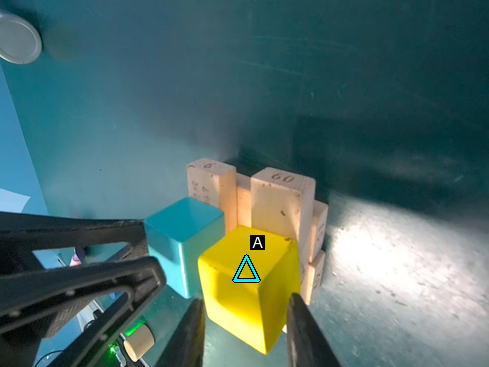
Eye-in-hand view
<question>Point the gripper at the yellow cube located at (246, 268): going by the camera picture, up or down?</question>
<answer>Per the wrist feed, pointing the jaws at the yellow cube located at (246, 268) needs a move up.</answer>
